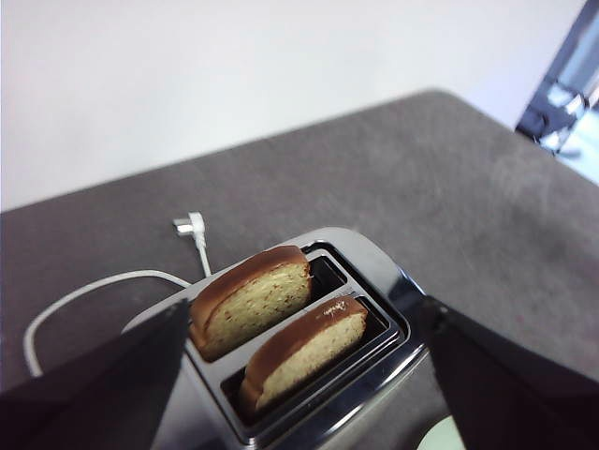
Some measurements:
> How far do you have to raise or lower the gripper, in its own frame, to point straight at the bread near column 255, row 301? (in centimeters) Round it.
down 10 cm
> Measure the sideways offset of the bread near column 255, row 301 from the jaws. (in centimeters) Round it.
left 4 cm
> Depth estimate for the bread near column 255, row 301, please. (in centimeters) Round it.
about 33 cm
